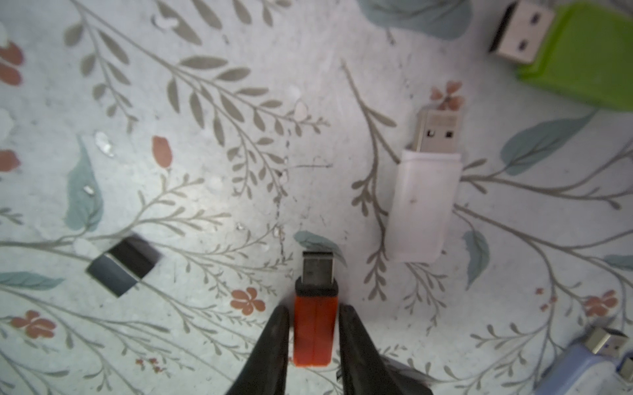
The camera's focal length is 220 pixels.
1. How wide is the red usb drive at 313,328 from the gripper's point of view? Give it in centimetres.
About 1.8 centimetres.
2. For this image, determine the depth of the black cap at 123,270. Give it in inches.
3.1 inches or so.
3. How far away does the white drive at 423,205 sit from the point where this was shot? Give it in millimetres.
It's 74 millimetres away.
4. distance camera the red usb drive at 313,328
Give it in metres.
Looks like 0.092 metres.
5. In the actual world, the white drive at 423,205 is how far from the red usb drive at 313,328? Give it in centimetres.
Around 6.4 centimetres, point to point.
